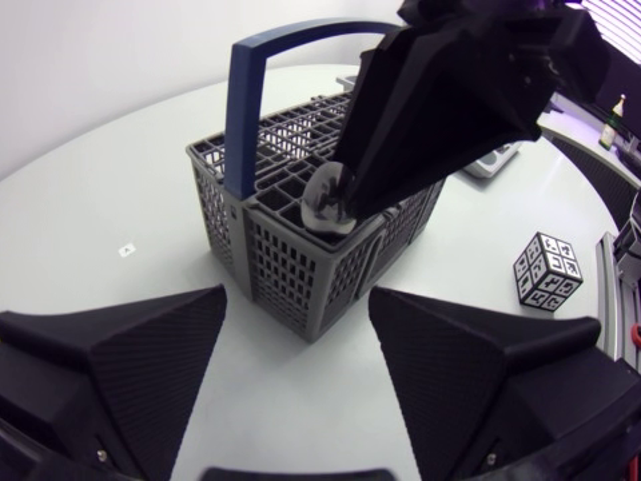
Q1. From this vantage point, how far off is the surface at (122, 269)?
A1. It's roughly 0.259 m from the lens.

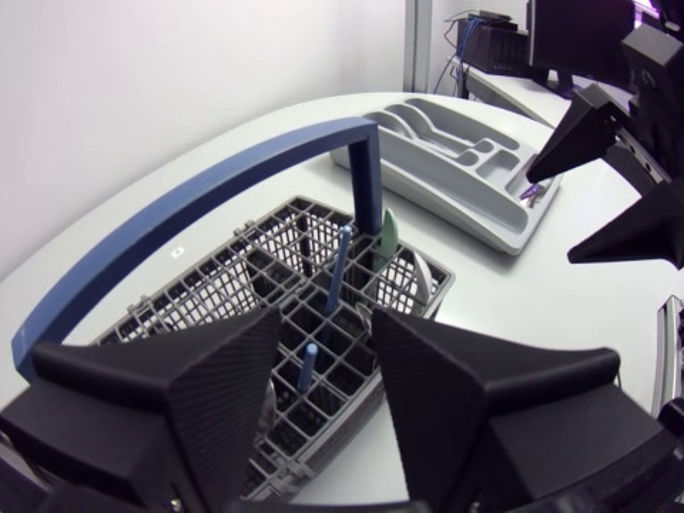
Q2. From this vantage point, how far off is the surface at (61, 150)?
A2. It's roughly 0.383 m from the lens.

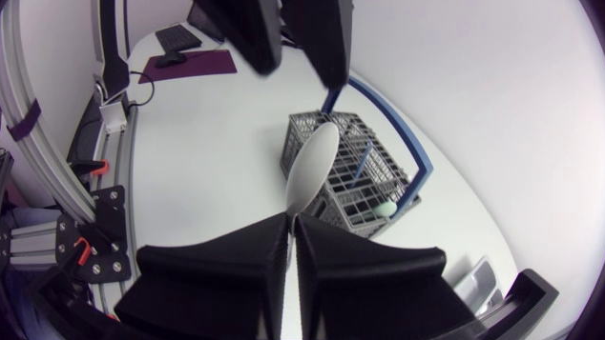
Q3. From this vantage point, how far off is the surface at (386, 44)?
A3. It's roughly 0.735 m from the lens.

